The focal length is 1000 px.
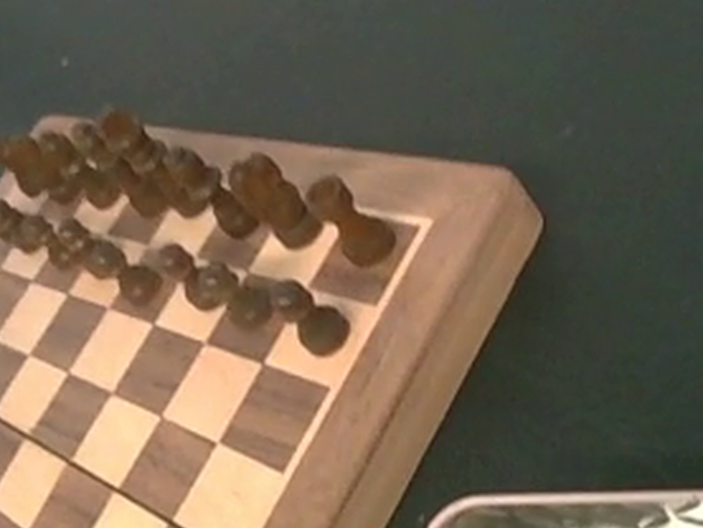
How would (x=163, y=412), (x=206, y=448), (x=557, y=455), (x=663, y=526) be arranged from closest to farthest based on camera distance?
1. (x=663, y=526)
2. (x=557, y=455)
3. (x=206, y=448)
4. (x=163, y=412)

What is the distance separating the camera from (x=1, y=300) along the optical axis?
1.399ft

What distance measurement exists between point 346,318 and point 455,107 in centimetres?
10.6

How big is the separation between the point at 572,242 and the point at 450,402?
62mm

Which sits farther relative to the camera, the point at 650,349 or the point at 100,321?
the point at 100,321

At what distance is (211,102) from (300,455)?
225mm

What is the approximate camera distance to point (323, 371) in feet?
0.999

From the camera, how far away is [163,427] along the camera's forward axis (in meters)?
0.328

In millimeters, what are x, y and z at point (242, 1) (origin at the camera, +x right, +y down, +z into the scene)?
(-55, -131, 505)

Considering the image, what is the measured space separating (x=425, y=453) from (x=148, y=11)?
0.352 metres

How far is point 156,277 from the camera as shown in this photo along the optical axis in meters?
0.371

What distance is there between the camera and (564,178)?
0.330 metres

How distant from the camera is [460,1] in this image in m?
0.409

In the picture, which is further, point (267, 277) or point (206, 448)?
point (267, 277)

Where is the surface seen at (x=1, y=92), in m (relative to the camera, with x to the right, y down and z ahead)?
(-0.219, -0.107, 0.609)

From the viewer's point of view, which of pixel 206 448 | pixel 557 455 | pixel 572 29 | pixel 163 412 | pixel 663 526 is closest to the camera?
pixel 663 526

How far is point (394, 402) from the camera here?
0.286 meters

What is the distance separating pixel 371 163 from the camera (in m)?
0.347

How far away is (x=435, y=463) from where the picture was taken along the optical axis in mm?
295

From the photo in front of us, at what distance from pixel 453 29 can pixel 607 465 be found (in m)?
0.200

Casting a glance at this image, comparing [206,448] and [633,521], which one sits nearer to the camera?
[633,521]

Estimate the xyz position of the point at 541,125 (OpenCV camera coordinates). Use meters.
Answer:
(0.063, -0.046, 0.349)
